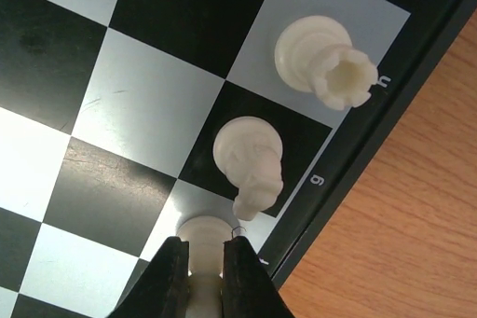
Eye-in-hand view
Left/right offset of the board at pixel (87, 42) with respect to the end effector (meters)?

From here, 0.030 meters left.

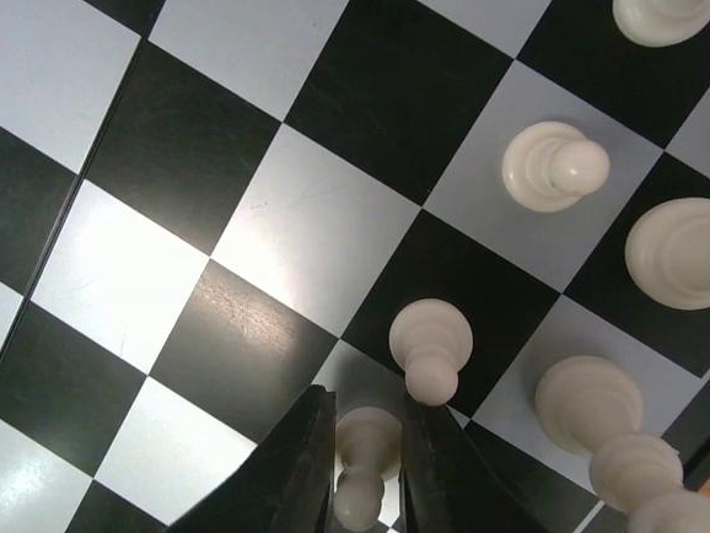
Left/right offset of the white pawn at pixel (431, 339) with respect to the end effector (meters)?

From here, 0.010 meters right.

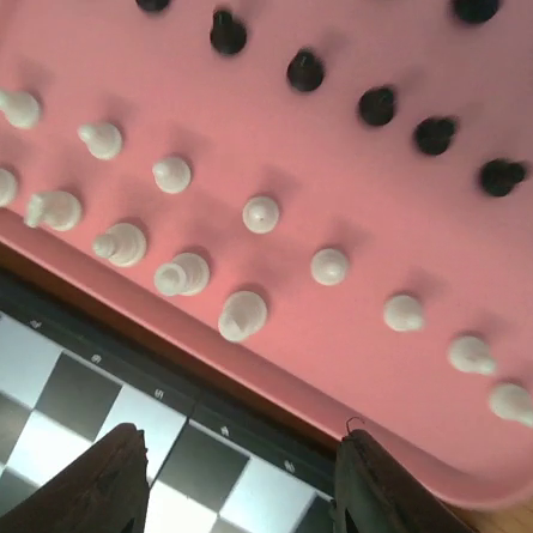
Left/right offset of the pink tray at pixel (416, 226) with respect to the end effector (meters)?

From here, 0.072 meters right.

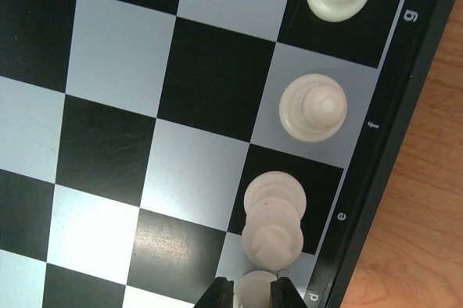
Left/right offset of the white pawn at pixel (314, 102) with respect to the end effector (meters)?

From here, 0.013 meters right.

